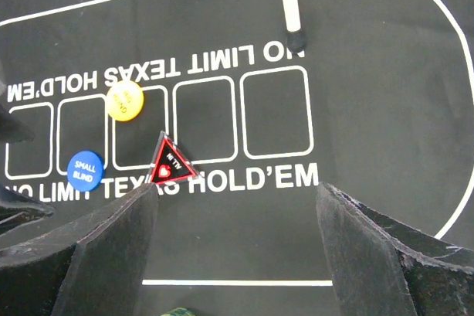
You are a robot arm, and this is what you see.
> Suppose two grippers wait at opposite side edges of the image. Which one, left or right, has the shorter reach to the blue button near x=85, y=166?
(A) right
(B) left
(B) left
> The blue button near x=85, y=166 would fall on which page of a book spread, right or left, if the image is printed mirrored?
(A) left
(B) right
(B) right
